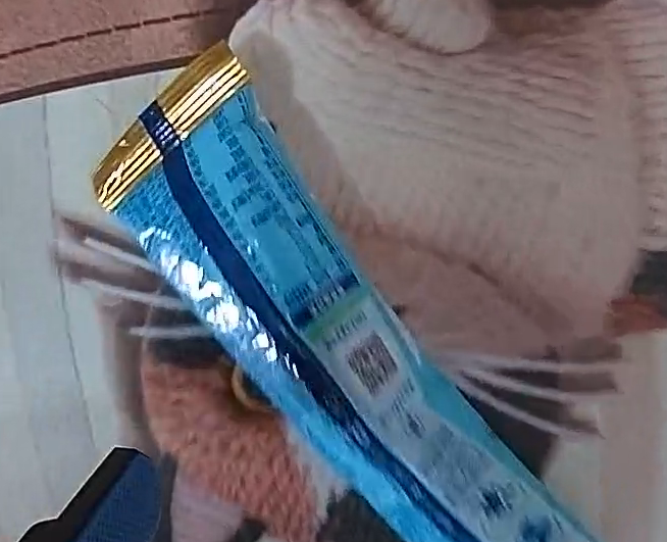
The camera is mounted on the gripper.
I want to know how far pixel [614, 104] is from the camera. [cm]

approximately 13.0 centimeters

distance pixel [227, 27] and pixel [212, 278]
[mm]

approximately 55 millimeters

